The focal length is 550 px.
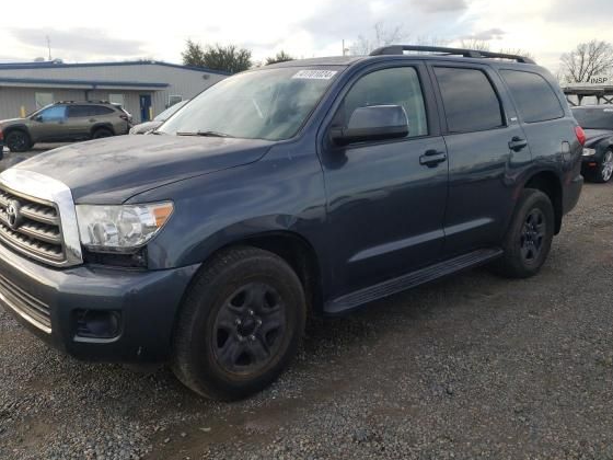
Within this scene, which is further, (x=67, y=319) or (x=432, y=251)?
(x=432, y=251)

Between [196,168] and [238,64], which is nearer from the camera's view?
[196,168]

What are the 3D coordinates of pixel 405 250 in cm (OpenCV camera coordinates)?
(65, 13, 359)

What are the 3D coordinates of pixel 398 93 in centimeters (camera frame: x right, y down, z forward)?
(62, -91, 370)

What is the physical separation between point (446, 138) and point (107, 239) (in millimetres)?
2412

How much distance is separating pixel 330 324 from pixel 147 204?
1896 mm

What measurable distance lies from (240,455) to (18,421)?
3.78ft

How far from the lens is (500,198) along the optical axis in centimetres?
433

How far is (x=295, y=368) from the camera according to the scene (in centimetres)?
328

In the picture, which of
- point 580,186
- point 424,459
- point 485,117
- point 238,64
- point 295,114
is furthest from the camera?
point 238,64

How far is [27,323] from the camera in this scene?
268cm

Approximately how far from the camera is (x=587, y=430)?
2.67m

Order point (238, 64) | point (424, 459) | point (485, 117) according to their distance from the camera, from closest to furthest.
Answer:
point (424, 459)
point (485, 117)
point (238, 64)

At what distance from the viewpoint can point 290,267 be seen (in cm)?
299

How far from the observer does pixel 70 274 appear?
248 centimetres

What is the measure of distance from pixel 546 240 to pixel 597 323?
1.21 meters

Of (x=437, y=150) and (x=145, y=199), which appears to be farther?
(x=437, y=150)

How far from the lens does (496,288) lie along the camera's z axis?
15.5ft

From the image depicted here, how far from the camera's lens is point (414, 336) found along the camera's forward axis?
374cm

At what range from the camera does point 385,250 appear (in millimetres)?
3460

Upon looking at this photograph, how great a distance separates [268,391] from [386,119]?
1654 mm

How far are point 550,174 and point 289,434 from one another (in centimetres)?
355

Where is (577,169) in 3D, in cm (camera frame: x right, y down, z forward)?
(257, -58, 526)
